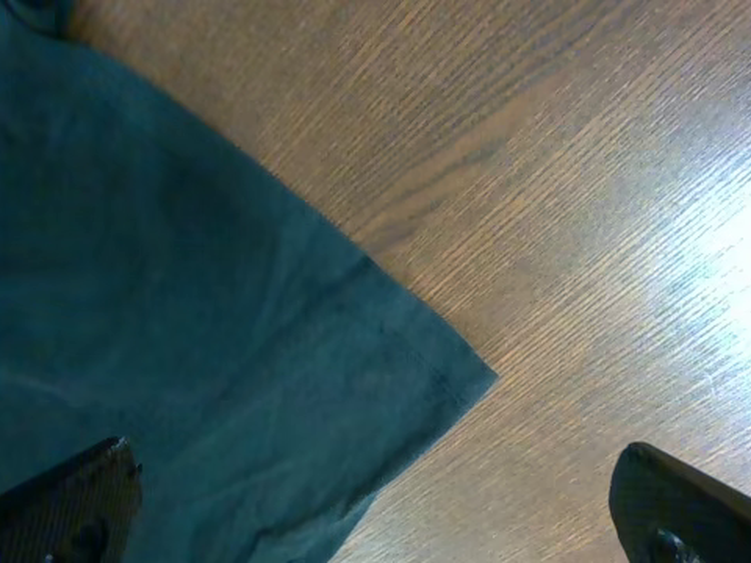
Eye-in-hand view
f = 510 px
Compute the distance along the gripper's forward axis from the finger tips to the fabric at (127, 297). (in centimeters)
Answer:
17.0 cm
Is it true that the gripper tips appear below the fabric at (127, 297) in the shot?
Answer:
yes
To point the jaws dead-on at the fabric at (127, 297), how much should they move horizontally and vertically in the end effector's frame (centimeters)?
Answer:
13.4 cm to the left; 5.0 cm down
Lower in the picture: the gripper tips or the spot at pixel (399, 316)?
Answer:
the gripper tips
